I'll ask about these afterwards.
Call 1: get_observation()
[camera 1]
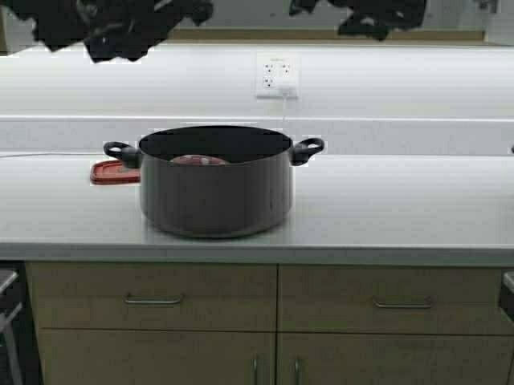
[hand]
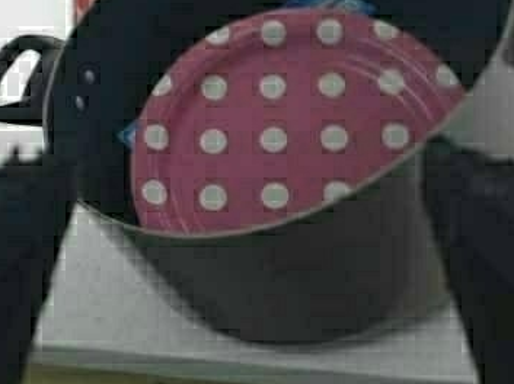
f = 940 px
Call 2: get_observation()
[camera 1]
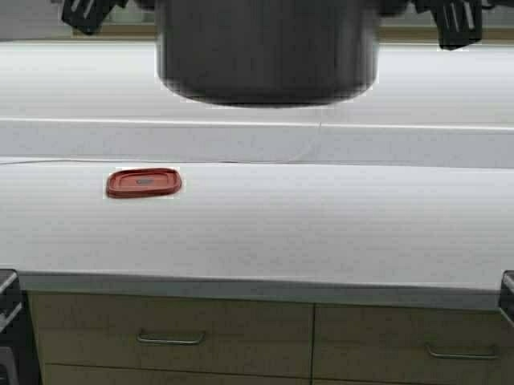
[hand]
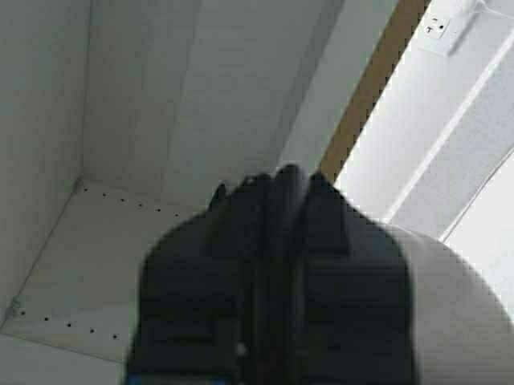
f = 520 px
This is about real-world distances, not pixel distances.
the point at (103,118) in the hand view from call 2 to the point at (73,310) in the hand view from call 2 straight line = 29.5 cm
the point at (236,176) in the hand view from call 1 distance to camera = 57.6 cm
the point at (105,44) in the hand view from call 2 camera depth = 71.2 cm
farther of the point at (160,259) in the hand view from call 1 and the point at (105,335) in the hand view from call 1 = the point at (105,335) in the hand view from call 1
